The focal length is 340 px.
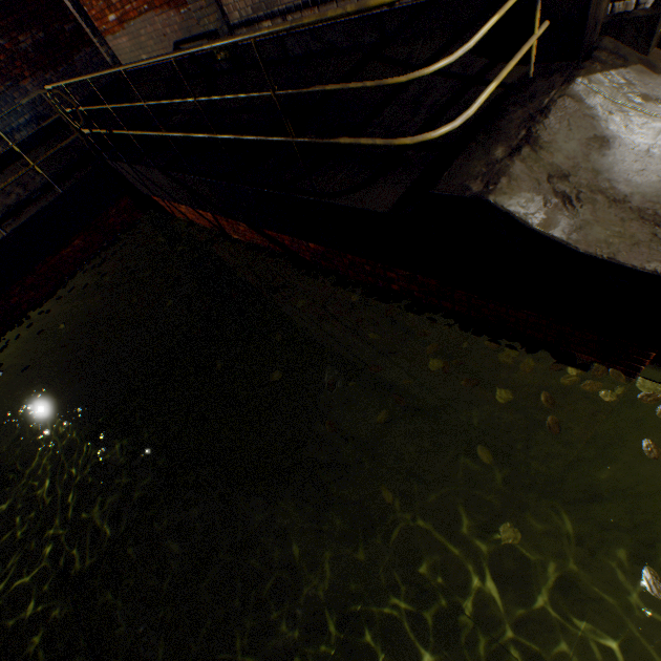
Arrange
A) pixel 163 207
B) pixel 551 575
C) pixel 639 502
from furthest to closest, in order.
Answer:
1. pixel 163 207
2. pixel 551 575
3. pixel 639 502

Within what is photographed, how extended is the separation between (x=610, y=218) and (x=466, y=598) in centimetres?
563

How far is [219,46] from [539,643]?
777 centimetres

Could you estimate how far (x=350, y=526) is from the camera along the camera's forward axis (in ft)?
20.5

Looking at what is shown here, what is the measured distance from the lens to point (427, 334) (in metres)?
3.45

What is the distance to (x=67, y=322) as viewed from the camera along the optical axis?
7.40 metres

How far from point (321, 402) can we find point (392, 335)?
3.23m

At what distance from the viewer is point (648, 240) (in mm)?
1978

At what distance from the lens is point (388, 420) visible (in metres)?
6.63

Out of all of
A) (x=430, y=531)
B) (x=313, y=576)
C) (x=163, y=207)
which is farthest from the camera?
(x=163, y=207)

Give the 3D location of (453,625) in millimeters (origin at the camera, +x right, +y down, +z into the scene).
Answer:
(1860, 4448, 5050)

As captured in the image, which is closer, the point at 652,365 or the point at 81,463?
the point at 652,365

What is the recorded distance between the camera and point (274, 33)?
7.46 ft

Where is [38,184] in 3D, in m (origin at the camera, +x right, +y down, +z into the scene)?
(-6.15, -3.08, 7.06)

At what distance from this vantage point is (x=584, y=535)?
4.74 m

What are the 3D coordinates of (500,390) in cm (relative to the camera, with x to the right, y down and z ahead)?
(147, 52, 289)

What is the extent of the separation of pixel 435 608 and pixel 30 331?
916 centimetres

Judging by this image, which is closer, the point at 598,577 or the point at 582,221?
the point at 582,221

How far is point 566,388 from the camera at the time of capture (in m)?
3.32

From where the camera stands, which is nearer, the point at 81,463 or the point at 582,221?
the point at 582,221

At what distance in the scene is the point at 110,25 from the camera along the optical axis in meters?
7.20

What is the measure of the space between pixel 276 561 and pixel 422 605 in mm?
2772

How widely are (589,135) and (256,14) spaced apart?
494 cm
